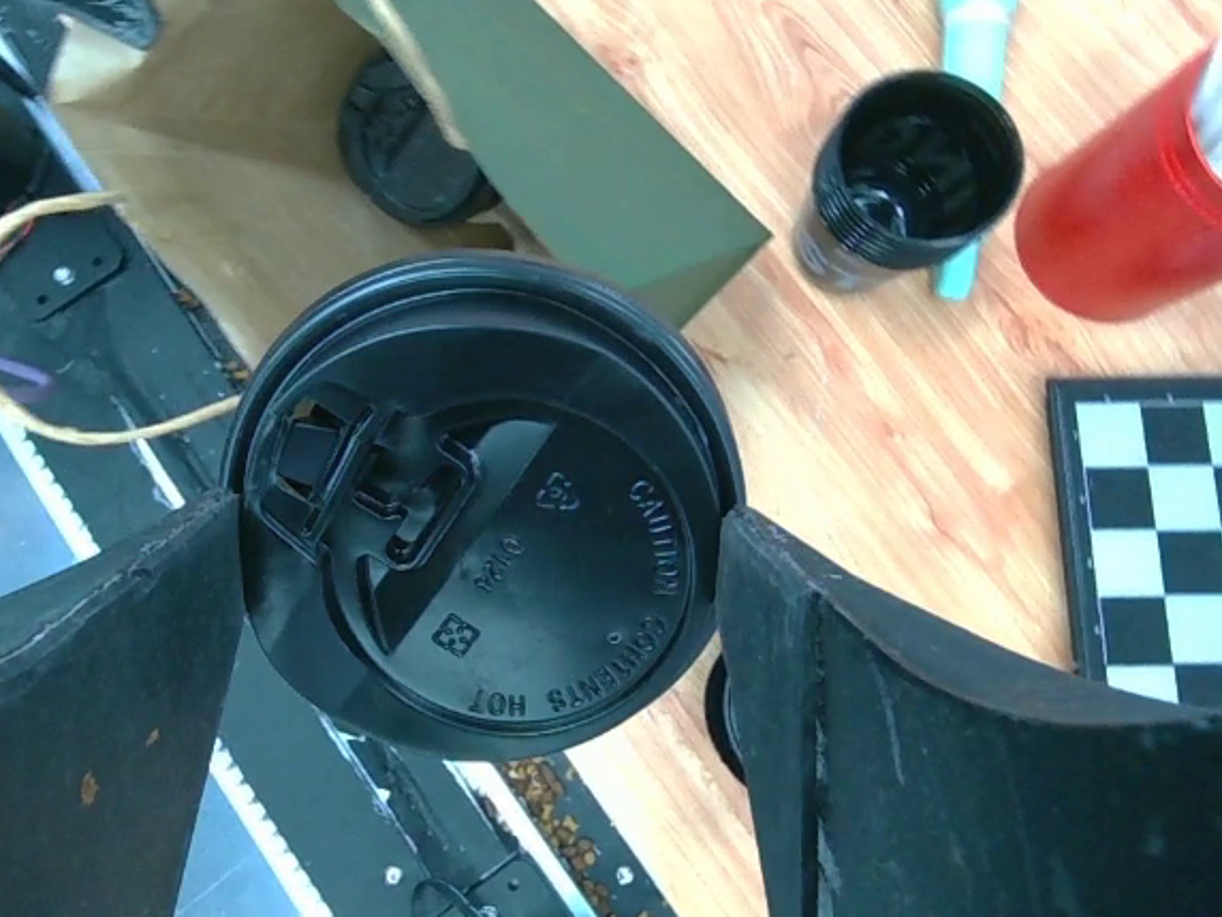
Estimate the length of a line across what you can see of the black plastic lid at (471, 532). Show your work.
Physical size ≈ 8.0 cm
Edge pixels: (425, 748), (531, 262)
Size in the image = √((531 - 425)² + (748 - 262)²) = 497 px
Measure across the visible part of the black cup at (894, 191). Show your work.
Physical size ≈ 12.6 cm
Edge pixels: (811, 275), (991, 95)
Size in the image = √((991 - 811)² + (275 - 95)²) = 255 px
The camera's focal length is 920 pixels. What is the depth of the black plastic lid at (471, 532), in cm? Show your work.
Distance = focal length · physical size / size in the image = 920 · 8.0 / 497 = 14.8 cm
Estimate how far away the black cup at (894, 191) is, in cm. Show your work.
Distance = focal length · physical size / size in the image = 920 · 12.6 / 255 = 45.5 cm
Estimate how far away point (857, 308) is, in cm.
55.0
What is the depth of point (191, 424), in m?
0.528
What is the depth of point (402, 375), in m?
0.134
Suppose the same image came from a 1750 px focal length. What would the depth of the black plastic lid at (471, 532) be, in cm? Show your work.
Distance = focal length · physical size / size in the image = 1750 · 8.0 / 497 = 28.2 cm
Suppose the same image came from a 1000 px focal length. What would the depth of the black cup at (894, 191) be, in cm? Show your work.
Distance = focal length · physical size / size in the image = 1000 · 12.6 / 255 = 49.4 cm
